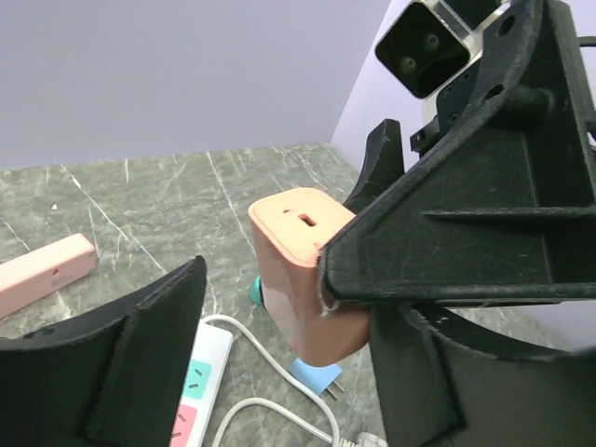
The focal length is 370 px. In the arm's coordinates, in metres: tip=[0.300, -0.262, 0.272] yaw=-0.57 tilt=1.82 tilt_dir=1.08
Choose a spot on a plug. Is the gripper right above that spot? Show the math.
Plug: pixel (318, 379)
Going straight down, the gripper lands at: (282, 269)
Offset right in the picture ≈ 0.106 m
Offset up in the picture ≈ 0.103 m (as if seen from straight overhead; perspective puts the point's pixel below the landing spot)
Picture right, in the arm's axes = (cos(yaw), sin(yaw)) = (cos(-0.57), sin(-0.57)) = (0.842, -0.540)
Picture up, in the arm's axes = (-sin(yaw), cos(yaw)) = (0.540, 0.842)
Move = offset right * picture right + offset up * picture up = 0.106 * (0.842, -0.540) + 0.103 * (0.540, 0.842) = (0.145, 0.029) m
Goal = tip + move = (0.300, -0.262) + (0.145, 0.029) = (0.445, -0.233) m
Distance to move = sqrt(0.145^2 + 0.029^2) = 0.148 m
Lined up (within 0.02 m)? 0.148 >= 0.02, so no
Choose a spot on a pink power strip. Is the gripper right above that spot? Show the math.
Pink power strip: pixel (33, 275)
Going straight down, the gripper lands at: (282, 269)
Offset right in the picture ≈ -0.186 m
Offset up in the picture ≈ 0.136 m
Picture right, in the arm's axes = (cos(yaw), sin(yaw)) = (cos(-0.57), sin(-0.57)) = (0.842, -0.540)
Picture up, in the arm's axes = (-sin(yaw), cos(yaw)) = (0.540, 0.842)
Move = offset right * picture right + offset up * picture up = -0.186 * (0.842, -0.540) + 0.136 * (0.540, 0.842) = (-0.083, 0.215) m
Goal = tip + move = (0.300, -0.262) + (-0.083, 0.215) = (0.217, -0.047) m
Distance to move = sqrt((-0.083)^2 + 0.215^2) = 0.230 m
Lined up (within 0.02 m)? 0.230 >= 0.02, so no
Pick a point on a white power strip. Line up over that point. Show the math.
White power strip: pixel (211, 346)
Going straight down, the gripper lands at: (282, 269)
Offset right in the picture ≈ -0.008 m
Offset up in the picture ≈ 0.110 m (as if seen from straight overhead; perspective puts the point's pixel below the landing spot)
Picture right, in the arm's axes = (cos(yaw), sin(yaw)) = (cos(-0.57), sin(-0.57)) = (0.842, -0.540)
Picture up, in the arm's axes = (-sin(yaw), cos(yaw)) = (0.540, 0.842)
Move = offset right * picture right + offset up * picture up = -0.008 * (0.842, -0.540) + 0.110 * (0.540, 0.842) = (0.053, 0.097) m
Goal = tip + move = (0.300, -0.262) + (0.053, 0.097) = (0.353, -0.165) m
Distance to move = sqrt(0.053^2 + 0.097^2) = 0.111 m
Lined up already (within 0.02 m)? 0.111 >= 0.02, so no
